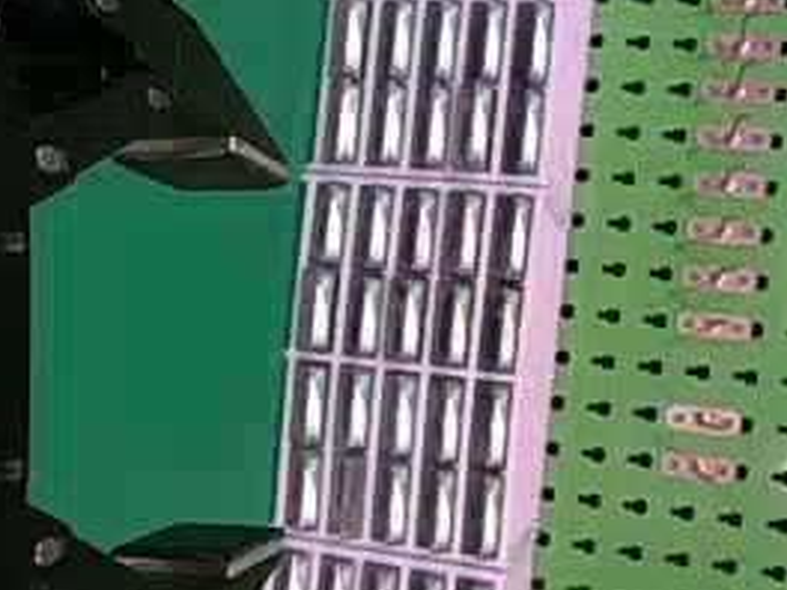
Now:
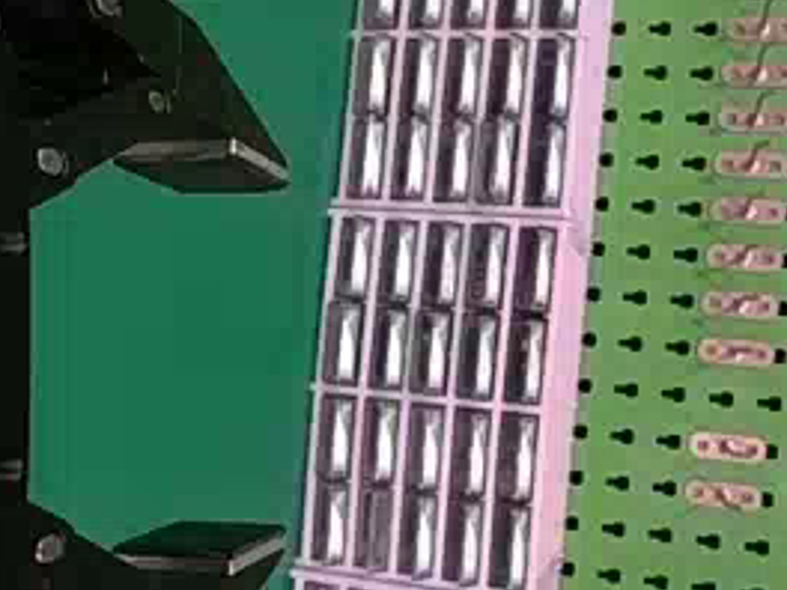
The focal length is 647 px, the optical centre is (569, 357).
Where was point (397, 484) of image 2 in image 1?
[371, 450]
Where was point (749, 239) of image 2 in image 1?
[728, 213]
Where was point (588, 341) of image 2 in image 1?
[566, 313]
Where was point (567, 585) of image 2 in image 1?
[543, 555]
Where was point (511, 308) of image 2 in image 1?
[486, 276]
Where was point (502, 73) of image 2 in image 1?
[480, 37]
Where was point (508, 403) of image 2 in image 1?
[482, 371]
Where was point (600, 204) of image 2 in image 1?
[580, 175]
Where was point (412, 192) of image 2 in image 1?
[388, 157]
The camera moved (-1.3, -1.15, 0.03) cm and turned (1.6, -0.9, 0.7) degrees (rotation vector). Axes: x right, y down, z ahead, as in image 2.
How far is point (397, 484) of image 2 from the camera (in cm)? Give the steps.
Match in image 1: (371, 450)
Lens distortion: small
Without the rotation = (371, 450) rotated by (-1.6, 0.9, -0.7) degrees = (382, 470)
Shift in x = 382 - 397 = -15 px
Pixels from centre = 382 - 569 = -187 px
Depth = (focal length * move right - pixels from centre * move ahead) / shift = (647 * (-1.3) - (-187) * 0.03) / (-15) = (-841.1 - (-5.61)) / (-15) = -835.49 / (-15) = 55.7 cm
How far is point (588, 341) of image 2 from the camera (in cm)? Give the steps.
Match in image 1: (566, 313)
Lens distortion: small
Without the rotation = (566, 313) rotated by (-1.6, 0.9, -0.7) degrees = (576, 331)
Shift in x = 576 - 588 = -12 px
Pixels from centre = 576 - 569 = 7 px
Depth = (focal length * move right - pixels from centre * move ahead) / shift = (647 * (-1.3) - 7 * 0.03) / (-12) = (-841.1 - 0.21) / (-12) = -841.31 / (-12) = 70.1 cm
